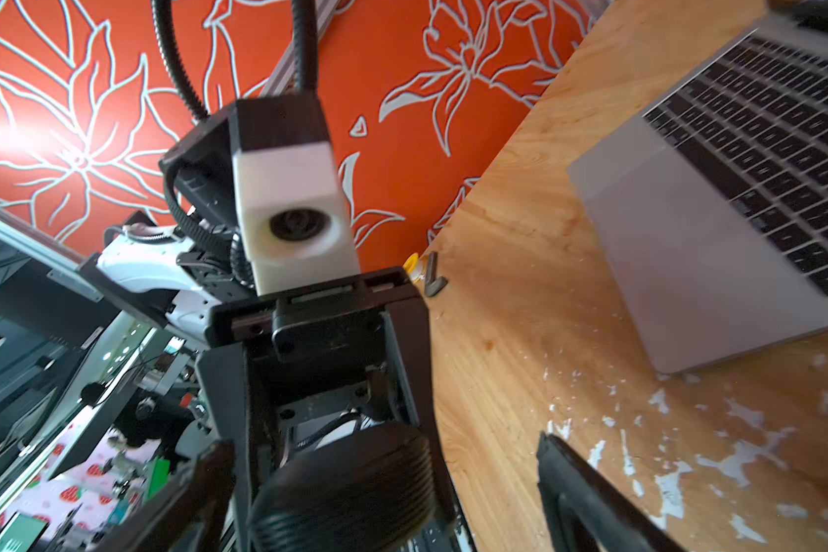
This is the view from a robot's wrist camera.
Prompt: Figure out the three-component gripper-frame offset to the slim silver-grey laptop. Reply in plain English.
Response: For the tool tip to get to the slim silver-grey laptop, move it 27.4 cm to the right, 1.9 cm up and 20.8 cm forward.

